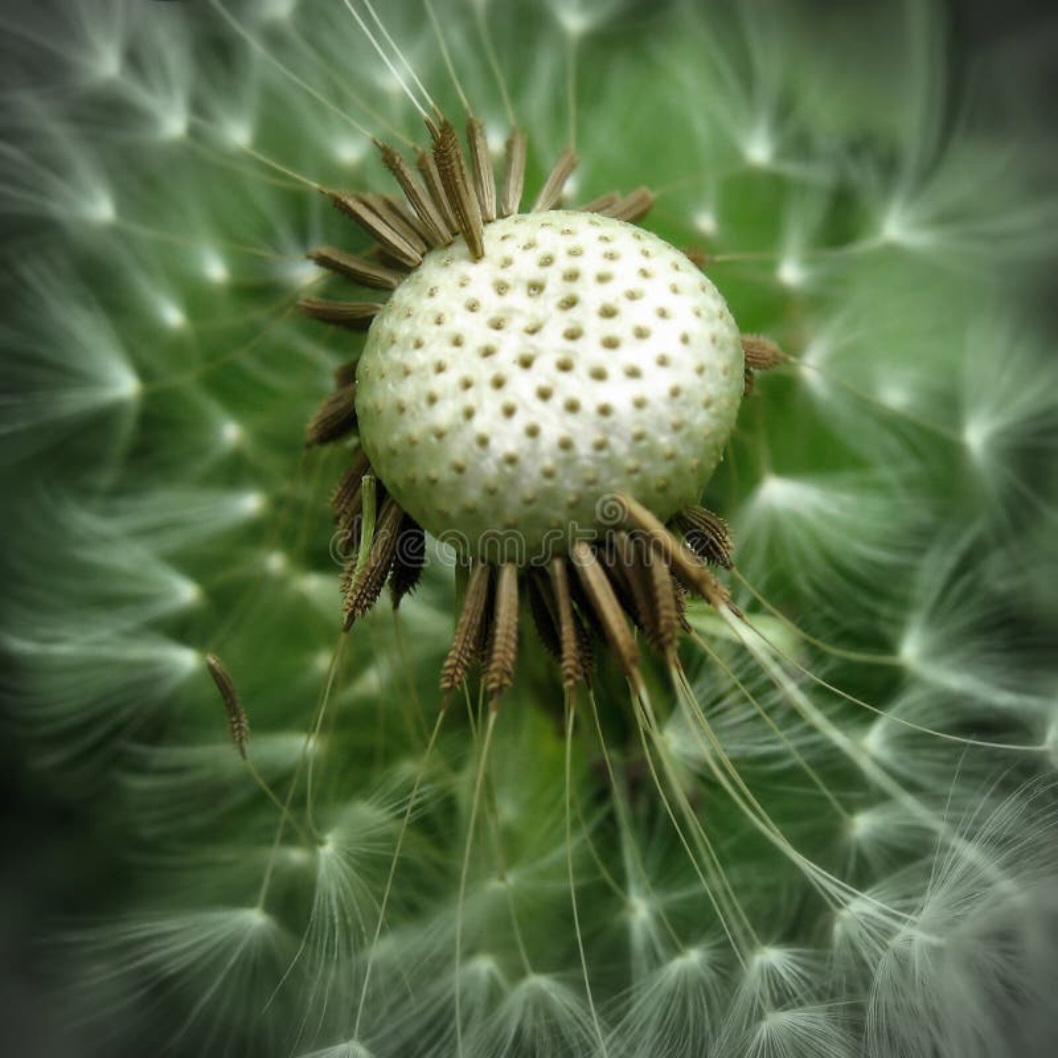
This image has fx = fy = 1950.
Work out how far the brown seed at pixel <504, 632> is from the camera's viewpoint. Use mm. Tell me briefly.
The estimated depth of the brown seed at pixel <504, 632> from the camera is 50mm.

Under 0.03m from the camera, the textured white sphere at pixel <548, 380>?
No

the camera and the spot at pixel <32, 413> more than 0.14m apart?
No

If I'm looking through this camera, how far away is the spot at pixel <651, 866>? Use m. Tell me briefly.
The distance between the lens and the spot at pixel <651, 866> is 0.06m.

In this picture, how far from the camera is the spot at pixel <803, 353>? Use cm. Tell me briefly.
The spot at pixel <803, 353> appears at a camera distance of 6cm.

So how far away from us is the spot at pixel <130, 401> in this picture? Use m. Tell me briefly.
From where the picture was taken, the spot at pixel <130, 401> is about 0.06m away.

